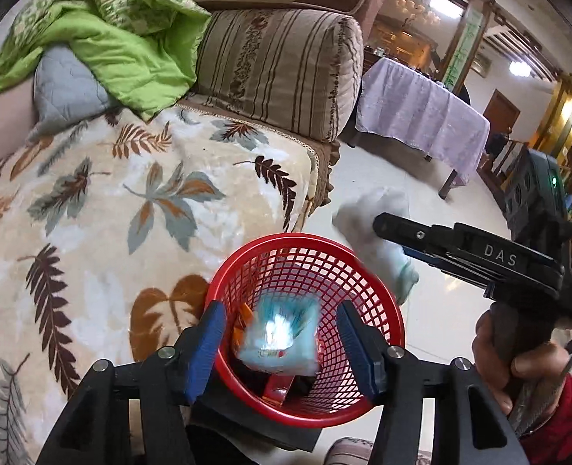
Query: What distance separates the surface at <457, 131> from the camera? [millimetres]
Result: Maybe 1255 mm.
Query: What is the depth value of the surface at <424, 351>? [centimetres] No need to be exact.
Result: Its depth is about 68 cm.
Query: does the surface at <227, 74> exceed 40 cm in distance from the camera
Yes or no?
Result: yes
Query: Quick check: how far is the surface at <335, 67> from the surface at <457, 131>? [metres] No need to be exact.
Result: It's about 1.44 m.
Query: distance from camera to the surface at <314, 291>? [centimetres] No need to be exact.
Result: 32 cm, roughly.
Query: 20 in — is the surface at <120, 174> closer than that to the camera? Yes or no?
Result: yes
